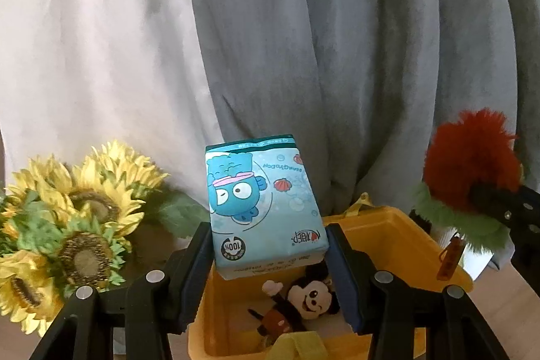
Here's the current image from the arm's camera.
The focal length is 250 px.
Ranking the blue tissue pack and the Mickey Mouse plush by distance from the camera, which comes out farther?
The Mickey Mouse plush is further away.
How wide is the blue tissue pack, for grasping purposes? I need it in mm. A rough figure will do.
Maybe 49 millimeters.
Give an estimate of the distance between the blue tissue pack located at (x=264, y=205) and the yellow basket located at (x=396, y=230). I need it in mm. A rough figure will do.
My estimate is 294 millimeters.
